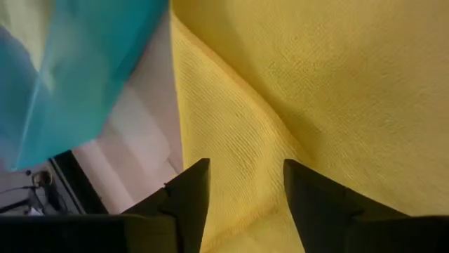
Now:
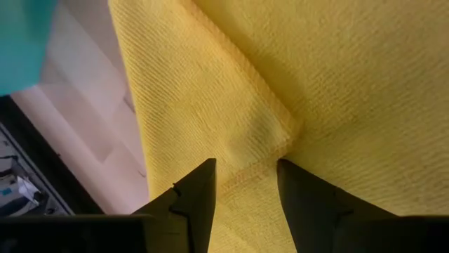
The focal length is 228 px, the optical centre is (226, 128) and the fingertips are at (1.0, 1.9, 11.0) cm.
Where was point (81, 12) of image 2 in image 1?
[143, 91]
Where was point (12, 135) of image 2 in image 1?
[67, 179]
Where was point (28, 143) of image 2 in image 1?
[78, 189]
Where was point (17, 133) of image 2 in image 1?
[71, 181]
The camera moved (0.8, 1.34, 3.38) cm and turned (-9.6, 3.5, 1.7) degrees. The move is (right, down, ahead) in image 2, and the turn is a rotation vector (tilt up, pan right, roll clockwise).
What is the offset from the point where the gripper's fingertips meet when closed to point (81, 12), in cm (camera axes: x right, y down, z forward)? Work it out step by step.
In image 1: (143, 91)
Lens distortion: small
With the camera's turn undone = (143, 91) rotated by (9.6, -3.5, -1.7) degrees = (121, 52)
Disparity in x = 121 - 81 = 40 px
Pixels from centre = 121 - 226 = -105 px
Depth = (focal length * move right - pixels from centre * move ahead) / disparity = (228 * 0.8 - (-105) * 3.38) / 40 = (182.4 - (-354.9)) / 40 = 537.3 / 40 = 13.4 cm
Right of the camera = (x - centre x) * depth / focal length = (81 - 226) * 13.4 / 228 = -8.5 cm
Down from the camera = (y - centre y) * depth / focal length = (12 - 128) * 13.4 / 228 = -6.8 cm
From the fingertips = (right, down, depth) - fingertips = (-8.5, -6.8, 13.4) - (1.0, 1.9, 11.0) = (-9.5, -8.7, 2.4) cm
Between the fingers? no
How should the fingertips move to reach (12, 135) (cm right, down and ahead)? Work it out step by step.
In image 1: (67, 179)
Lens distortion: small
With the camera's turn undone = (67, 179) rotated by (9.6, -3.5, -1.7) degrees = (51, 146)
Disparity in x = 51 - 12 = 39 px
Pixels from centre = 51 - 226 = -175 px
Depth = (focal length * move right - pixels from centre * move ahead) / disparity = (228 * 0.8 - (-175) * 3.38) / 39 = (182.4 - (-591.5)) / 39 = 773.9 / 39 = 19.8 cm
Right of the camera: about -18.8 cm
Down from the camera: about 0.6 cm
From the fingertips = (right, down, depth) - fingertips = (-18.8, 0.6, 19.8) - (1.0, 1.9, 11.0) = (-19.8, -1.3, 8.8) cm
Between the fingers? no
